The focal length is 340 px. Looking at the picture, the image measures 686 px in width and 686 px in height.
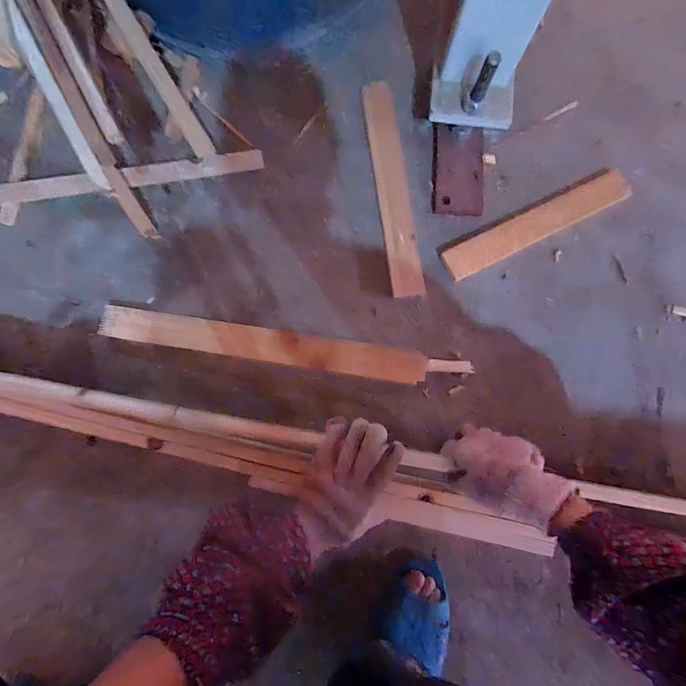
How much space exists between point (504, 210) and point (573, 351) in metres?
0.240

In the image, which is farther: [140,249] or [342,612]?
[140,249]

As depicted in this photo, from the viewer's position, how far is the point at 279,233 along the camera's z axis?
549mm

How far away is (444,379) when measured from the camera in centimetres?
49.7

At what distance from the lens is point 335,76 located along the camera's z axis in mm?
568

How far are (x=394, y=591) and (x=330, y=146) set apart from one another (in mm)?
680

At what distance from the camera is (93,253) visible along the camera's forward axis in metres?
0.543

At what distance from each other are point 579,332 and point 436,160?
347 millimetres

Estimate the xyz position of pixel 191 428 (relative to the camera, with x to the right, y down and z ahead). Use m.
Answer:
(-0.208, 0.117, 0.462)

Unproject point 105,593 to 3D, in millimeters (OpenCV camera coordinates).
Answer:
(-336, 354, 475)

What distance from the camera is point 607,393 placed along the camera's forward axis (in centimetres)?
49.7

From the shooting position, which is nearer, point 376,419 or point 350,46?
point 376,419

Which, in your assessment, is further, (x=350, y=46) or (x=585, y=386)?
(x=350, y=46)

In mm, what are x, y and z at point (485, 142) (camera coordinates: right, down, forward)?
(233, -329, 549)

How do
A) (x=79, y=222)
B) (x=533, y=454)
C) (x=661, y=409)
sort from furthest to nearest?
(x=79, y=222) > (x=661, y=409) > (x=533, y=454)

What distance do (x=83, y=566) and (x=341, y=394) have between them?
448 millimetres

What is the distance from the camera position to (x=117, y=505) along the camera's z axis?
500 mm

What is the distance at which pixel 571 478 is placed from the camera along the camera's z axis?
49.5 centimetres

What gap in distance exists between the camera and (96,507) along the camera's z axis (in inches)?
19.68

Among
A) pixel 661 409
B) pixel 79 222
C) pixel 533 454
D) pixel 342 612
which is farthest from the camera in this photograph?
pixel 79 222

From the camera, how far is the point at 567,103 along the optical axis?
1.836 ft

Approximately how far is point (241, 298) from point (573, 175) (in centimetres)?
56.2

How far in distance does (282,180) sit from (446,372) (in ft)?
1.333
